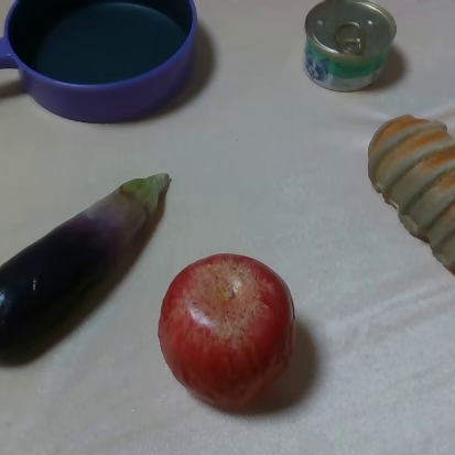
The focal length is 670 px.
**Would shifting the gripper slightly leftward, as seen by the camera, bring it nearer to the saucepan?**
yes

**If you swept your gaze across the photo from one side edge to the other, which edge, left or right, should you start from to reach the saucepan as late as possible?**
right

